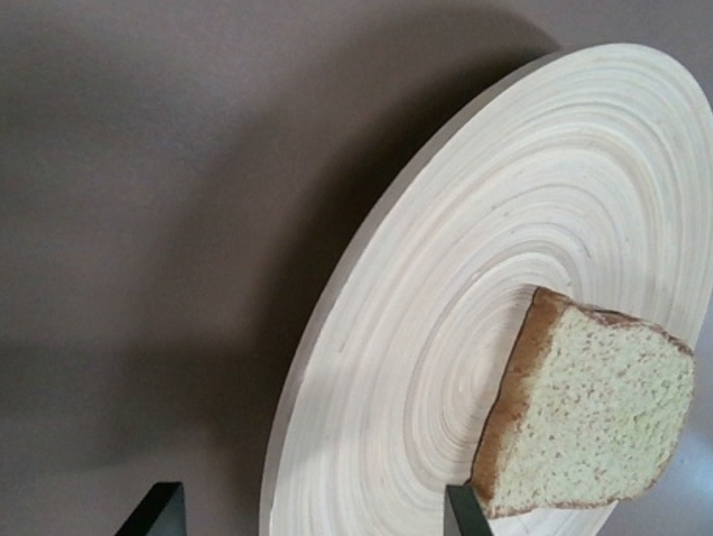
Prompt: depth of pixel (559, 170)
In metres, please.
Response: 0.264 m

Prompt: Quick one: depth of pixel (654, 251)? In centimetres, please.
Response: 33.6 cm

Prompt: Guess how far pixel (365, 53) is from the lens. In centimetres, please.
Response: 20.8 cm

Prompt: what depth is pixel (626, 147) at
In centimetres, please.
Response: 28.0 cm

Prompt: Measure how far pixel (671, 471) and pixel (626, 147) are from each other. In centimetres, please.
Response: 44.6 cm

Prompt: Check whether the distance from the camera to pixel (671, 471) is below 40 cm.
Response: no

